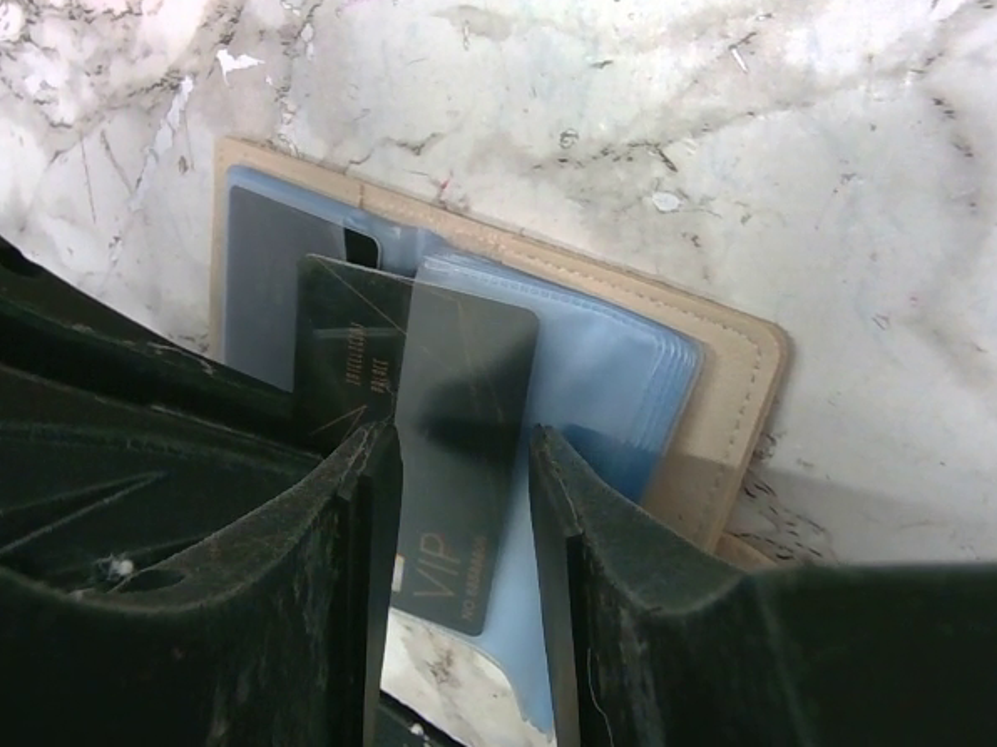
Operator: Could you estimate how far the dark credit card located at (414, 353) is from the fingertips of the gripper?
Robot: About 2.3 centimetres
